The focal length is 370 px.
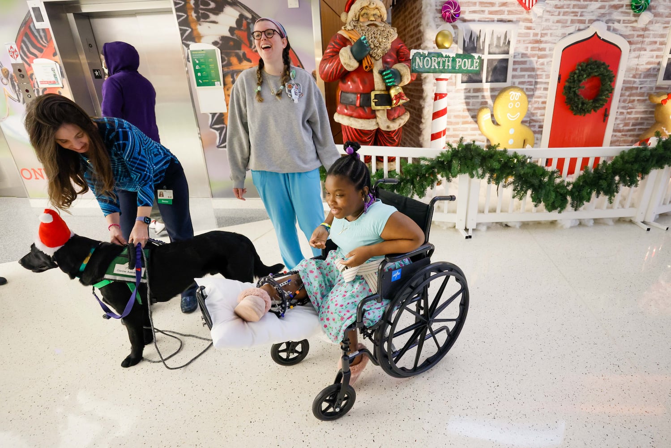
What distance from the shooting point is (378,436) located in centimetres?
144

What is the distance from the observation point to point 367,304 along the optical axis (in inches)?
55.4

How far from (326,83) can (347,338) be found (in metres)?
3.53

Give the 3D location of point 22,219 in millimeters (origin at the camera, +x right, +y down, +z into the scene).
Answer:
(-3240, -49, 3787)

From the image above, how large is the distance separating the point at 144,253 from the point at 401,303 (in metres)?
1.14

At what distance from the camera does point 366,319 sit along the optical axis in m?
1.36

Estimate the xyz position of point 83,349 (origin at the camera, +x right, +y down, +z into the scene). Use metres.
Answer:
(-1.33, 0.66, 1.94)

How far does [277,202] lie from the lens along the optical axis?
2.05m

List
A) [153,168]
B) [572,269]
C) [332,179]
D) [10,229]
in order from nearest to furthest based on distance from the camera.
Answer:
[332,179] → [153,168] → [572,269] → [10,229]

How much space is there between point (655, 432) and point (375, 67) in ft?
9.10

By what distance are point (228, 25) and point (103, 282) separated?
2836mm

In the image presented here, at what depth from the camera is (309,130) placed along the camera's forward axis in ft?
6.42

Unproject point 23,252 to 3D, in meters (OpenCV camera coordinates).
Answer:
(-2.61, 0.23, 3.06)

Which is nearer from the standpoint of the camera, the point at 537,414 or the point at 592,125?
the point at 537,414

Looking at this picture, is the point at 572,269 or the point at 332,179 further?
the point at 572,269

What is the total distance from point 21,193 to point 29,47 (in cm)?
175

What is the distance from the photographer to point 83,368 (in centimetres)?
181

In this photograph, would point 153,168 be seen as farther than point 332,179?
Yes

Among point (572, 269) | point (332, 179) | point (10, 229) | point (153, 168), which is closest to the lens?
point (332, 179)

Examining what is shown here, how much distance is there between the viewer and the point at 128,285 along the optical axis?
164cm

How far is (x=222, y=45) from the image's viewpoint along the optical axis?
3520mm

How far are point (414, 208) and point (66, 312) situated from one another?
2188 mm

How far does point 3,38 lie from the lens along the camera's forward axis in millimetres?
3721
